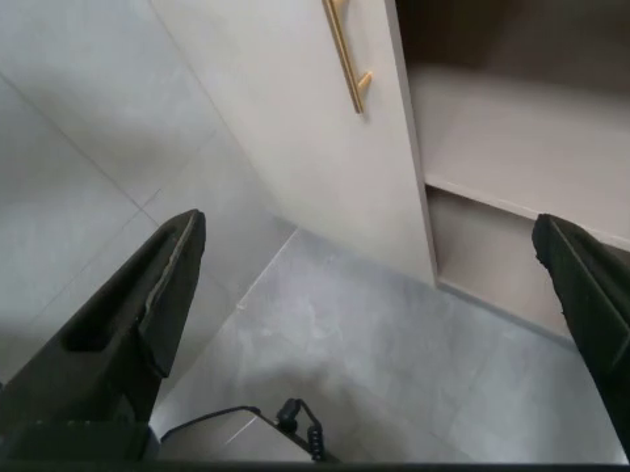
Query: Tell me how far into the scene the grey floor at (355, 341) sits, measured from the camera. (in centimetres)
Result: 94.2
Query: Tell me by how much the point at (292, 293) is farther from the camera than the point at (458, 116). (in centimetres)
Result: 39.5
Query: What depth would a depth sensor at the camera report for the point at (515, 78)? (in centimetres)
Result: 65.8
